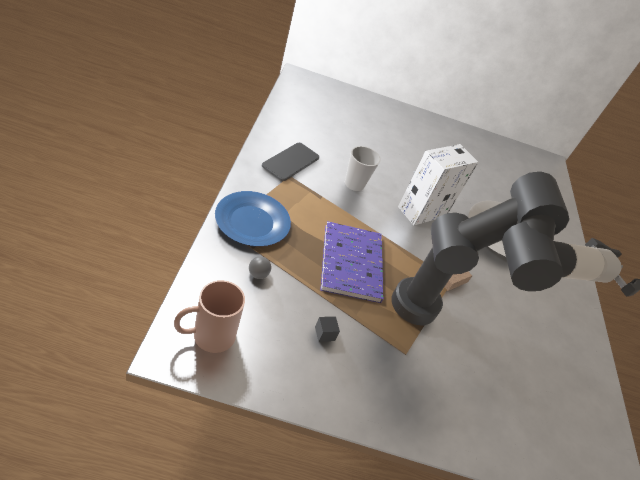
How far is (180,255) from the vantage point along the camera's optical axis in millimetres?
2076

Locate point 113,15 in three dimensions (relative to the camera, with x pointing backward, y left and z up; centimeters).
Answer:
(-313.8, 121.0, 131.5)

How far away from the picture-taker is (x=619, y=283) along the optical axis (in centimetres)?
89.6

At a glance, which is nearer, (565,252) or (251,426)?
(565,252)

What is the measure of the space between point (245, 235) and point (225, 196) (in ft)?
0.34

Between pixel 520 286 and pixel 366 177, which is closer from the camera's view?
pixel 520 286

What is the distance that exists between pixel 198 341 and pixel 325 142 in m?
0.68

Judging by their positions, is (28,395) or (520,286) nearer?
(520,286)

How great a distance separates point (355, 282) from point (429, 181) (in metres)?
0.29

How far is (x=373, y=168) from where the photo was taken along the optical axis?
1.22m

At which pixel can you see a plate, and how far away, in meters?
(252, 218), 1.112 meters

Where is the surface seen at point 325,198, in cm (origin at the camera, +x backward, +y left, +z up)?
(-121.9, -1.3, 9.4)

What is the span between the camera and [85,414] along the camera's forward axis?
5.212 ft

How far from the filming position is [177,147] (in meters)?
2.50

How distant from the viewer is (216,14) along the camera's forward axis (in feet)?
11.38

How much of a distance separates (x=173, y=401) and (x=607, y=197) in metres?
2.73

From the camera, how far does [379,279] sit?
107.2 centimetres

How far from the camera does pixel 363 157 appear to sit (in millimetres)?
1264

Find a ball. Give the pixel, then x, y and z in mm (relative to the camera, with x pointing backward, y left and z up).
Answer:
(260, 267), at (-988, 110, -51)
